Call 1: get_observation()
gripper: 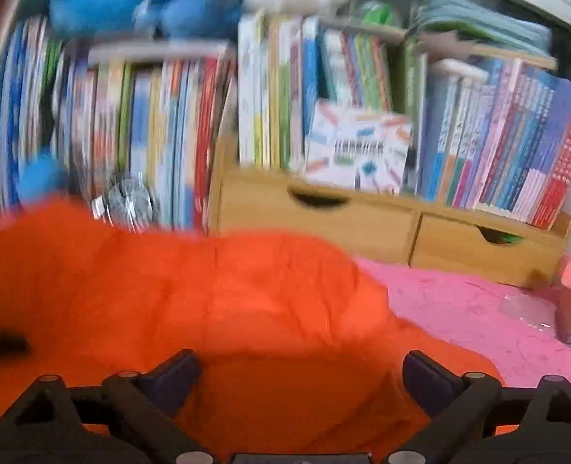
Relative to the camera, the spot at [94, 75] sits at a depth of 41.1 centimeters.
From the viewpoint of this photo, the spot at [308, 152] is 40.4 centimeters away.
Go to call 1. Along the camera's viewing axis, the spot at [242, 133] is 47.1 centimeters out.
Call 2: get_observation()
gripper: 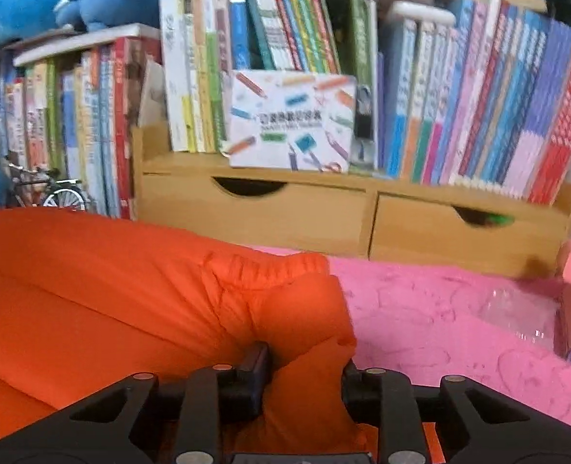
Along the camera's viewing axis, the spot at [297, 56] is 36.7 centimeters out.
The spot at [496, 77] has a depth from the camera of 31.5 centimeters.
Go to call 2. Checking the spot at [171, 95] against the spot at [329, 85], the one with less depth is the spot at [329, 85].
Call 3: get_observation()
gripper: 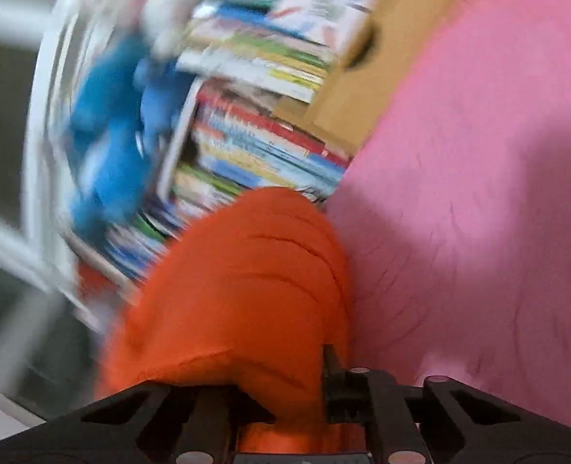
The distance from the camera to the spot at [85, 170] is 53.7 centimeters.
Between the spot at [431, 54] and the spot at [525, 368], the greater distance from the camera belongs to the spot at [431, 54].
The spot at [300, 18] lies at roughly 35.7 centimeters from the camera.
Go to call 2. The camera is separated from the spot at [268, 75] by 31.1 centimeters.
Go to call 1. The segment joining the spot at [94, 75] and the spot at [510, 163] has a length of 57.7 centimeters.
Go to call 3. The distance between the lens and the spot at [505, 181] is 16.3 centimeters.
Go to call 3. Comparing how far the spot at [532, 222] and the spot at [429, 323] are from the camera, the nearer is the spot at [532, 222].
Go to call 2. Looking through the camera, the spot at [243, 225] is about 35.6 centimeters away.
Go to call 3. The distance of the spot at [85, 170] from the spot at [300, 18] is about 41.5 centimeters.
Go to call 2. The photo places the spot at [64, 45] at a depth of 32.8 centimeters.
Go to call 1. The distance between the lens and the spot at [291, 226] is 42.3 centimeters.
